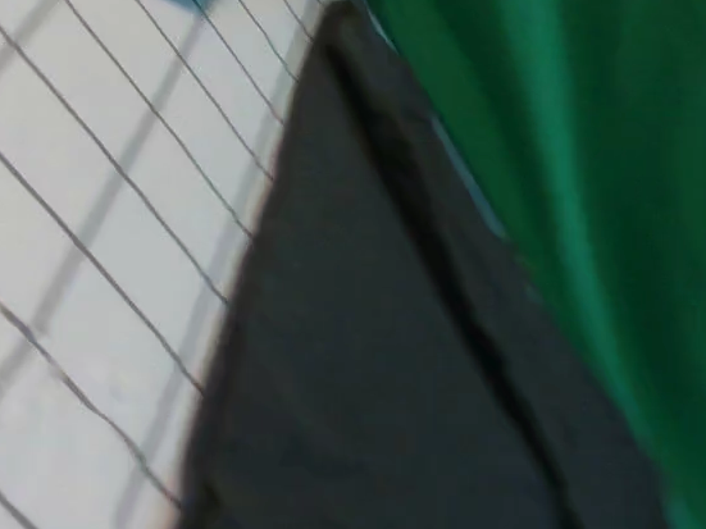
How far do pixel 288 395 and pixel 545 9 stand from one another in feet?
1.129

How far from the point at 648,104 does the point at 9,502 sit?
50.1cm

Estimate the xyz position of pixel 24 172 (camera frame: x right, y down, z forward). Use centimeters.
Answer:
(-8.2, -2.3, 30.0)

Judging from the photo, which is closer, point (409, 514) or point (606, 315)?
point (409, 514)

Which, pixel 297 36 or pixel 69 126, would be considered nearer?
pixel 69 126

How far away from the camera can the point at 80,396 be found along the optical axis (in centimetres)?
28.6

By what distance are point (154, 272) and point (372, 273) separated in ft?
0.517

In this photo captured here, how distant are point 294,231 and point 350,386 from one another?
0.200ft

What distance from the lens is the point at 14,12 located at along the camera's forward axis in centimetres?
32.6

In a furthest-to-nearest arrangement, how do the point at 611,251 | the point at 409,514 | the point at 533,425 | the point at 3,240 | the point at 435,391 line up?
the point at 611,251, the point at 533,425, the point at 435,391, the point at 409,514, the point at 3,240

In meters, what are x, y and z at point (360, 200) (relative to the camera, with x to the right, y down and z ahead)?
(0.003, -0.028, 0.499)

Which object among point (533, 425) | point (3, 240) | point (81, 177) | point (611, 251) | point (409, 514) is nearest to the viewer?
point (3, 240)

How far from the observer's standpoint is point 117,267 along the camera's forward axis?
32.1 cm

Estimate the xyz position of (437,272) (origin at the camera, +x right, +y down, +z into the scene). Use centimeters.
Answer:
(4.0, 0.4, 54.6)

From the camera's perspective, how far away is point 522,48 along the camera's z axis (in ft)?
2.111

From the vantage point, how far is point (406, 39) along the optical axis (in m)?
0.644

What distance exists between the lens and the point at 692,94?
25.95 inches

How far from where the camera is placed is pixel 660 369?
774mm

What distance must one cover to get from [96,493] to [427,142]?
0.347 metres

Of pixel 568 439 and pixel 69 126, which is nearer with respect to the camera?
pixel 69 126

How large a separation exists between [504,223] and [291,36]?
0.799ft

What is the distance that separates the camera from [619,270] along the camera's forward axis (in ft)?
2.402

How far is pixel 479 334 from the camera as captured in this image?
0.557 m
